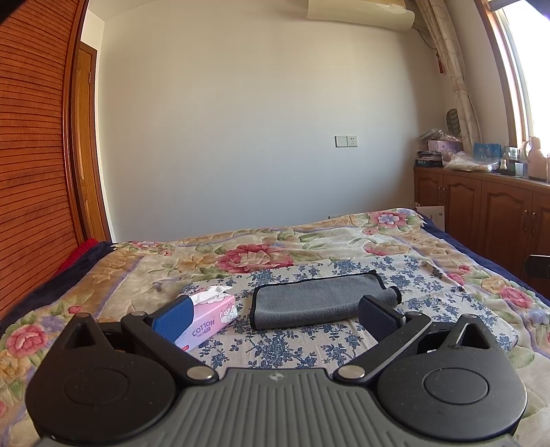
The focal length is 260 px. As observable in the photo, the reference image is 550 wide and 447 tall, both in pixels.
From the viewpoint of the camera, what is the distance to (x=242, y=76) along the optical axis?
1.55 metres

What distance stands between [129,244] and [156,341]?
3.520ft

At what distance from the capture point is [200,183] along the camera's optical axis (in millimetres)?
1744

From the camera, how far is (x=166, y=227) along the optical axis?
1.82m

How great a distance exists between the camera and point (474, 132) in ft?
4.22

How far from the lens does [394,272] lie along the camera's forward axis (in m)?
0.61

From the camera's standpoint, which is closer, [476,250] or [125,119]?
[476,250]

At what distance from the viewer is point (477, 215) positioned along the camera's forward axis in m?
1.15

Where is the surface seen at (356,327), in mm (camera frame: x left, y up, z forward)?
(-140, -158, 418)

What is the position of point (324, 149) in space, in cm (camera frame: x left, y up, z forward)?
(-33.2, 63.4, 173.6)

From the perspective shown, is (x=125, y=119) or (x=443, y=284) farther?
(x=125, y=119)

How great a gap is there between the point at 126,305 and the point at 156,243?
54.2 cm

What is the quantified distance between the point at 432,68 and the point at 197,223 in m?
2.38

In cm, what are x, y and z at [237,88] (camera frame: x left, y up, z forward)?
(28.7, 105.7, 157.0)

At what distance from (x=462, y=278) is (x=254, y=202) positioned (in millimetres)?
1469

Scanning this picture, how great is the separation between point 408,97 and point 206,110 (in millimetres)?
1568

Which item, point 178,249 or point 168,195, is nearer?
point 178,249

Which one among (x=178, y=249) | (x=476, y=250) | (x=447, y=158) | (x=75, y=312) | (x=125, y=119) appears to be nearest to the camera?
(x=75, y=312)

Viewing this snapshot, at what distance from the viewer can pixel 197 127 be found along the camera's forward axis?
64.03 inches

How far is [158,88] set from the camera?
1.51 meters

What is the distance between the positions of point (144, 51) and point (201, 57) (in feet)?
1.65

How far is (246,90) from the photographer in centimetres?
158.2

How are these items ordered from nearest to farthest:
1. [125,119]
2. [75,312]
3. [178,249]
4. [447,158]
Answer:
1. [75,312]
2. [178,249]
3. [447,158]
4. [125,119]
